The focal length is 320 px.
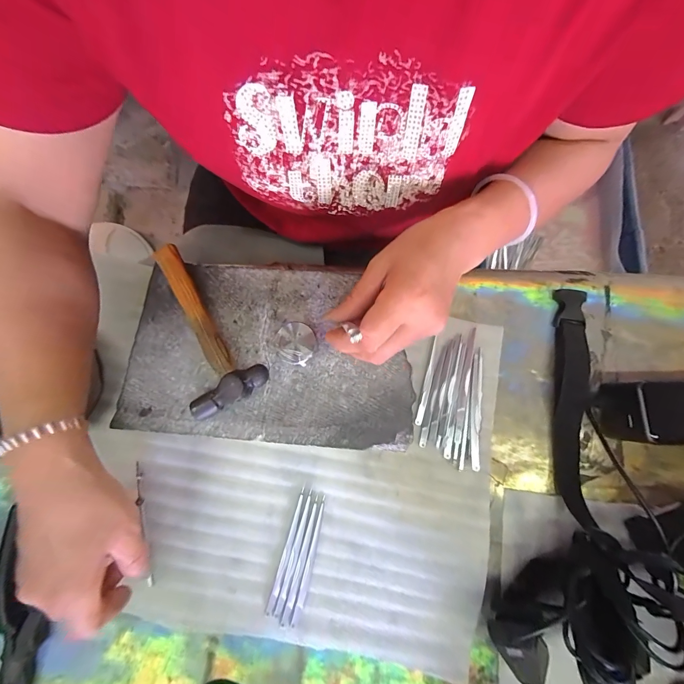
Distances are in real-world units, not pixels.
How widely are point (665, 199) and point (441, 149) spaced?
1.289 metres

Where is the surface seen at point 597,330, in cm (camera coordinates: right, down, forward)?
(26.4, -1.2, 33.1)

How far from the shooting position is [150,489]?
1.001ft

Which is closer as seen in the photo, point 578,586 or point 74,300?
point 578,586

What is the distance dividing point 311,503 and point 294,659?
0.415 ft

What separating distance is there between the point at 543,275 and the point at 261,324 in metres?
0.299

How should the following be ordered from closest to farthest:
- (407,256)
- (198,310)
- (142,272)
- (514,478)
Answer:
(407,256) → (198,310) → (514,478) → (142,272)

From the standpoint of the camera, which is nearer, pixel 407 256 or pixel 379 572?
pixel 407 256

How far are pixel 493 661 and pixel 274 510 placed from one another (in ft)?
0.748

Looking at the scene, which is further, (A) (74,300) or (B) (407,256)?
(A) (74,300)

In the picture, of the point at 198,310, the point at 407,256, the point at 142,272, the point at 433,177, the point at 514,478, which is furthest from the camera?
the point at 142,272

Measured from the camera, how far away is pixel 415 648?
0.911 ft

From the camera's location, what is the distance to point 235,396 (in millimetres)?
250

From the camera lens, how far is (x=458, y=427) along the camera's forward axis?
30.7 centimetres

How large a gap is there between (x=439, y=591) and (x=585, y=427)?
20.5 centimetres

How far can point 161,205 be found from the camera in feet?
3.254

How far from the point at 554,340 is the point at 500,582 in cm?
23.3

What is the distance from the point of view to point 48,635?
0.940 feet

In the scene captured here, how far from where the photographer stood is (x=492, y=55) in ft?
0.597

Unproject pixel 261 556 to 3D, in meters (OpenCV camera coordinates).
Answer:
(-0.074, 0.196, 0.294)

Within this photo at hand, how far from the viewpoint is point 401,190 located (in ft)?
0.832

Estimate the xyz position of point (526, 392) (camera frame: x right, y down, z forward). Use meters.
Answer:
(0.185, 0.051, 0.323)

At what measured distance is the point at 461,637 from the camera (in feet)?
0.894
